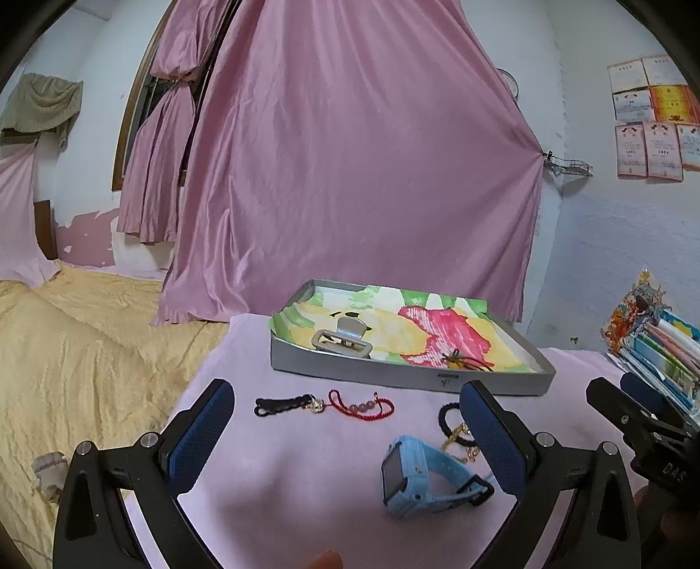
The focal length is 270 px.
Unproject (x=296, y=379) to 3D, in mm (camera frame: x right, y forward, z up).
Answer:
(-54, 255, -94)

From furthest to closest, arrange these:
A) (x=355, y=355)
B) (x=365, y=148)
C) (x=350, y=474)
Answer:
1. (x=365, y=148)
2. (x=355, y=355)
3. (x=350, y=474)

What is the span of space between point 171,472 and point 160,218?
144.6cm

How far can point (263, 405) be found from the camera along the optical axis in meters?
0.20

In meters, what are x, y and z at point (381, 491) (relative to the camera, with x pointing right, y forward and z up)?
(0.022, 0.146, -0.140)

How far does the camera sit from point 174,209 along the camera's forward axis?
1.15 m

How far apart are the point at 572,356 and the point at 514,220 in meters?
0.87

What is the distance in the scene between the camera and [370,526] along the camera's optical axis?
11.8cm

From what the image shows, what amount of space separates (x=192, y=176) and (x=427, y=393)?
106.5cm

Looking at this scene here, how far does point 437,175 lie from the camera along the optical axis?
3.398 feet

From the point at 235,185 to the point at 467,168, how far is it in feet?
3.12

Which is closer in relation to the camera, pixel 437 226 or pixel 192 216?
pixel 192 216

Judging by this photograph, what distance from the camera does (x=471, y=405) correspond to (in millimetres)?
92

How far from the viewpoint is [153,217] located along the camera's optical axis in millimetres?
1084

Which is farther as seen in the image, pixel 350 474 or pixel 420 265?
pixel 420 265

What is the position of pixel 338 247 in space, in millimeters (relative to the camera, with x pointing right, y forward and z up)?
(-43, 1053, 142)

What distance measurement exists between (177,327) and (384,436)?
0.78 metres

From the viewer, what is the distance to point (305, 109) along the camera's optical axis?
3.046 feet

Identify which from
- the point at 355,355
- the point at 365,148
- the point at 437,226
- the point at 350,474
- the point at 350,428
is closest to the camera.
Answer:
the point at 350,474

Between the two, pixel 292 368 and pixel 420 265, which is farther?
pixel 420 265

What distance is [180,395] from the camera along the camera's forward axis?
46.6cm

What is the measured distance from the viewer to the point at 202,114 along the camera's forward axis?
809mm

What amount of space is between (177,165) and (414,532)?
1.55 meters
